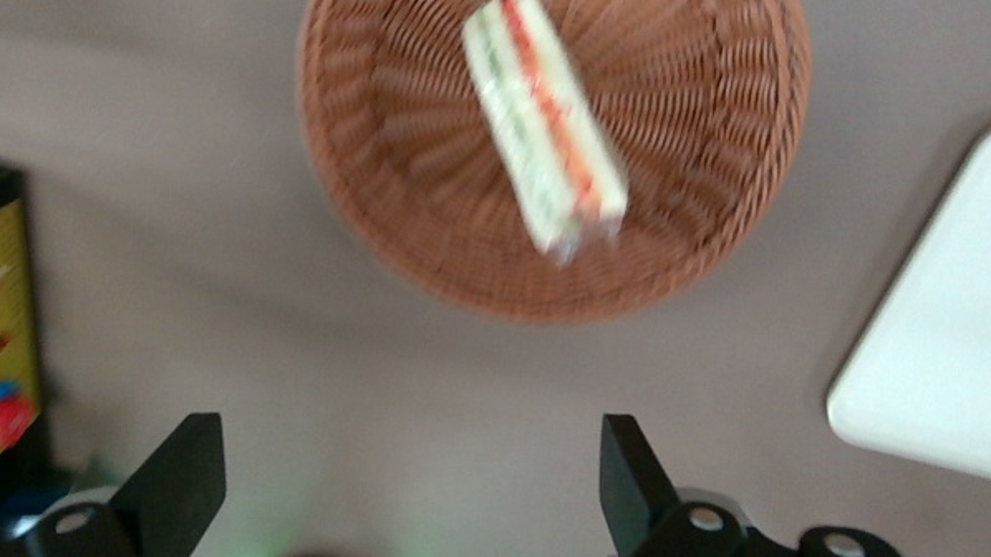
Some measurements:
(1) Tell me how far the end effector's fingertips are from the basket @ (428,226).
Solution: The basket @ (428,226) is located 0.296 m from the end effector's fingertips.
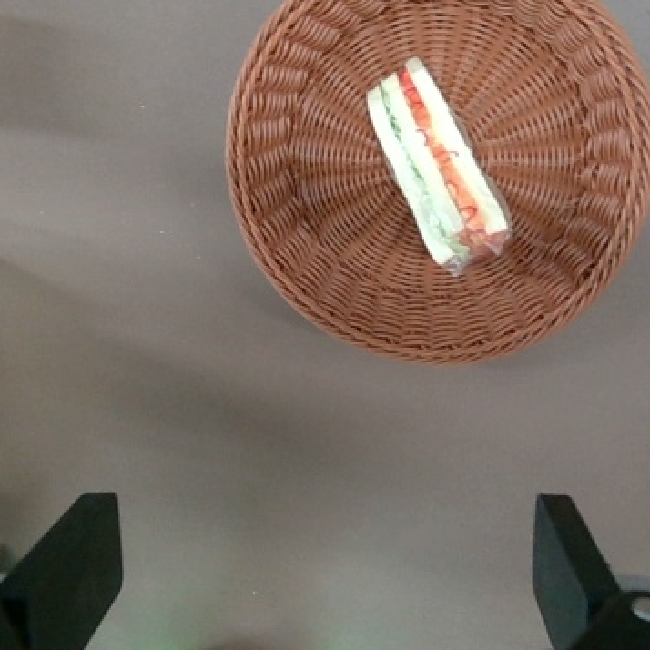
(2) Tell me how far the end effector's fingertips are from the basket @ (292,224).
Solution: The basket @ (292,224) is located 0.395 m from the end effector's fingertips.
